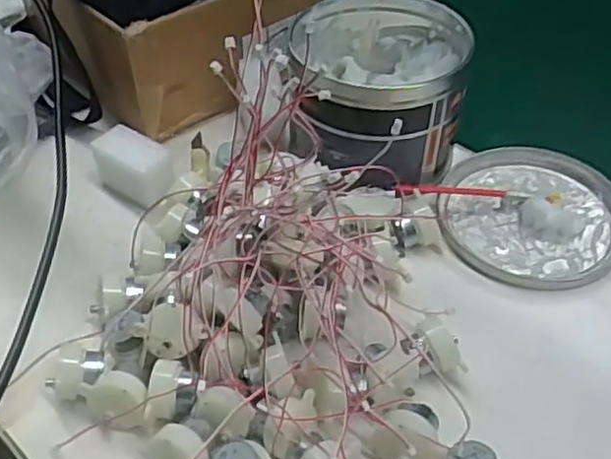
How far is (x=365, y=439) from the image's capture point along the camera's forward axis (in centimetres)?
37.1

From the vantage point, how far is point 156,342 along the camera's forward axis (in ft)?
1.255

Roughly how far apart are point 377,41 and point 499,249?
0.195 m

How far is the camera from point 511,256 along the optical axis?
467mm

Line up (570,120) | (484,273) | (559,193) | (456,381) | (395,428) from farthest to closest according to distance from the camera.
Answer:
(570,120) > (559,193) > (484,273) > (456,381) > (395,428)

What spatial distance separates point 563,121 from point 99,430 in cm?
55.9

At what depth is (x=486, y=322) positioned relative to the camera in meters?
0.428

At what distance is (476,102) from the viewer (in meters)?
0.849

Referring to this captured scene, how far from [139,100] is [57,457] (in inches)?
10.39

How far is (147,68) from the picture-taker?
49.8 cm

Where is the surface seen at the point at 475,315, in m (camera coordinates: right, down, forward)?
(0.107, 0.054, 0.432)

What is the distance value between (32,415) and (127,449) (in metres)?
0.061

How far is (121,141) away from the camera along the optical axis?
490 millimetres

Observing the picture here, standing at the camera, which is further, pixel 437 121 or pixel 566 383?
pixel 437 121

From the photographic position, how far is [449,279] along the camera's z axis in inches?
18.01

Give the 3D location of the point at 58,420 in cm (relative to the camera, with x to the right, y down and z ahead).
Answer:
(-14.1, 10.9, 38.3)

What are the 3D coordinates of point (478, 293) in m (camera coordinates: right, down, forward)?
(0.113, 0.042, 0.449)

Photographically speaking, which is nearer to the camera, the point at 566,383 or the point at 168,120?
the point at 566,383

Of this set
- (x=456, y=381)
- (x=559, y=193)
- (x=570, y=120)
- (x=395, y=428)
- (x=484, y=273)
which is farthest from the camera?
(x=570, y=120)

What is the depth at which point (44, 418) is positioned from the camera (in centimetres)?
38.4

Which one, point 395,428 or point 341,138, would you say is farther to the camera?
point 341,138

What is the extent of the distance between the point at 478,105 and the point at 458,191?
37.4 cm

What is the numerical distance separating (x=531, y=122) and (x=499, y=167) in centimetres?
26.6
